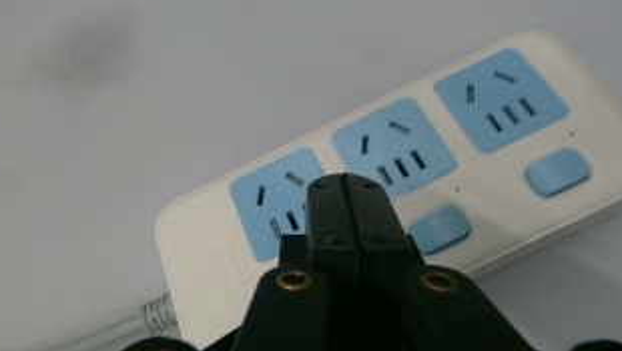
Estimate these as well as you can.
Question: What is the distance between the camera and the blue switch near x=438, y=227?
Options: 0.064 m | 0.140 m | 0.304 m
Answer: 0.140 m

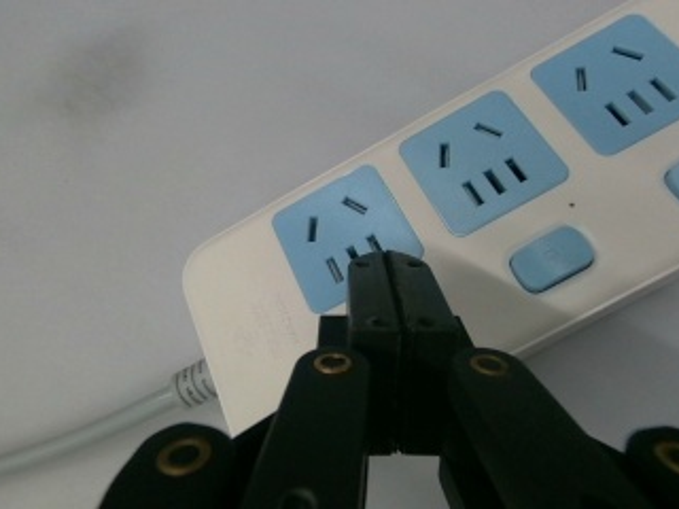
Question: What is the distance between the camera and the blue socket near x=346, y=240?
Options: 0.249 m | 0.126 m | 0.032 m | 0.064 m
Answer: 0.126 m

